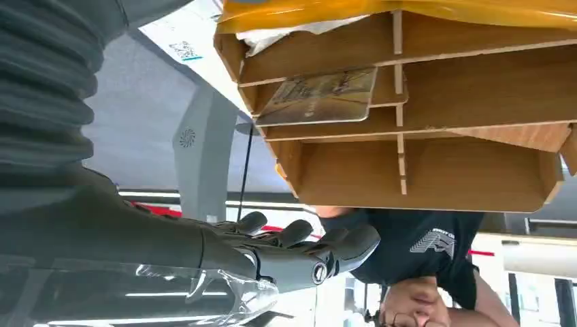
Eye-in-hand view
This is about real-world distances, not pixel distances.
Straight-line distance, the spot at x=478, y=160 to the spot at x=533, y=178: 1.5 inches.
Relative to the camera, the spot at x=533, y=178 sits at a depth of 8.6 inches.
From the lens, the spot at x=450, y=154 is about 9.7 inches away.
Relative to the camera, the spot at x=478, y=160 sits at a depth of 9.3 inches.
